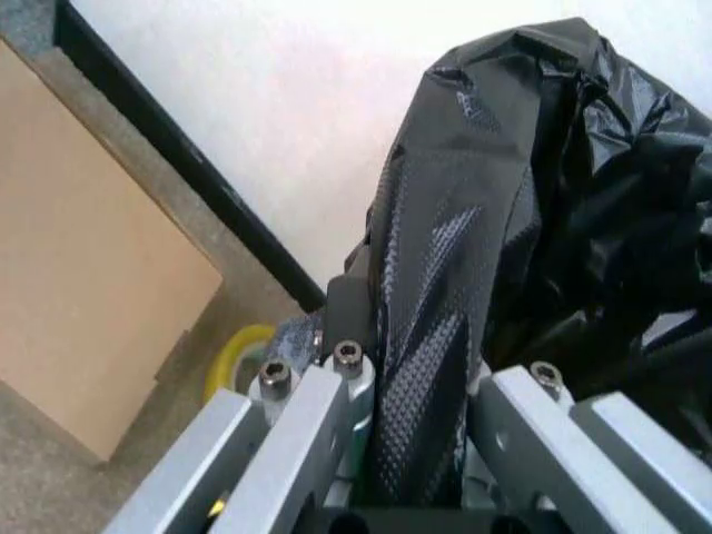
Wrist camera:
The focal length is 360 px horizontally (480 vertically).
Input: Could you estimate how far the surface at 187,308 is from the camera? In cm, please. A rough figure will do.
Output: About 38 centimetres from the camera.
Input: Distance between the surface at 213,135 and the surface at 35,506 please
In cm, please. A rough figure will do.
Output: 32 centimetres
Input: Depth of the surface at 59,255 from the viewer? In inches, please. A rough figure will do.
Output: Estimated at 12 inches.
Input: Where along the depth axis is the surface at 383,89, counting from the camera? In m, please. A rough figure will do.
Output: I'd say 0.34 metres.
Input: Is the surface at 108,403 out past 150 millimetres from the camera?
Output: yes
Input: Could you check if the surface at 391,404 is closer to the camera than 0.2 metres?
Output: yes
